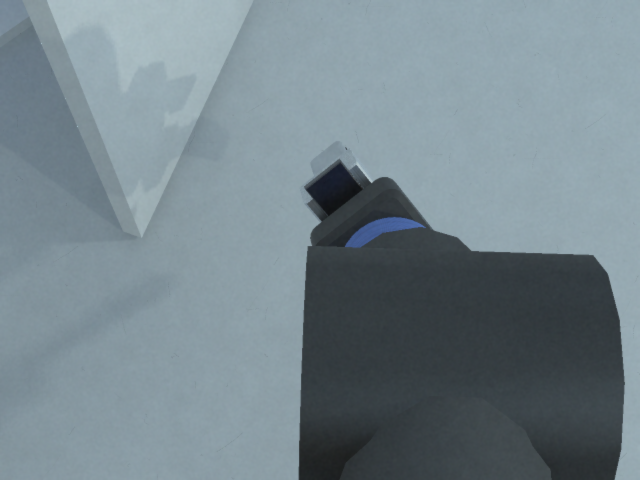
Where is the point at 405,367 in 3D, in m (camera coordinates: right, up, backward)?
(0.027, -0.040, -0.326)

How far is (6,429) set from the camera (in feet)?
2.176

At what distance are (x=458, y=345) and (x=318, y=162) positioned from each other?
0.930ft

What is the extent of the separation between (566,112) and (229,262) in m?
0.269

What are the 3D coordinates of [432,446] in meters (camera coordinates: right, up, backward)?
(0.034, -0.063, -0.314)

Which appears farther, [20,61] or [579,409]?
[20,61]

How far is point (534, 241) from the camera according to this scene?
0.715 meters

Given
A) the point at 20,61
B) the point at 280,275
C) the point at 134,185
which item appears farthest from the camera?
the point at 20,61

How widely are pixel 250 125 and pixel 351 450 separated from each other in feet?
1.475

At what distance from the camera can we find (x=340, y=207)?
1.651ft

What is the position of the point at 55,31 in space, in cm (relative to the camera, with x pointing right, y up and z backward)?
(-12.3, 9.7, -48.1)

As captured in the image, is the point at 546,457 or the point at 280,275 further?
the point at 280,275

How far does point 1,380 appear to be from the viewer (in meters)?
0.675

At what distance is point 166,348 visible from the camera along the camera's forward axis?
684mm

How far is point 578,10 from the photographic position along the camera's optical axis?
788 mm

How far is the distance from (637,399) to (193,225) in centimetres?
31.9

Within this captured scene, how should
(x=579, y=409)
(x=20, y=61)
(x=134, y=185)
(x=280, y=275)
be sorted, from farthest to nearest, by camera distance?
1. (x=20, y=61)
2. (x=280, y=275)
3. (x=134, y=185)
4. (x=579, y=409)

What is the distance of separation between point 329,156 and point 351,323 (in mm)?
271

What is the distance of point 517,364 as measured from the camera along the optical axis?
0.327 metres

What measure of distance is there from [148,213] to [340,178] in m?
0.242

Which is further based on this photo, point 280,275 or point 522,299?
point 280,275

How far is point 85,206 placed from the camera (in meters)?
0.723

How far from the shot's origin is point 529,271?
34.8cm
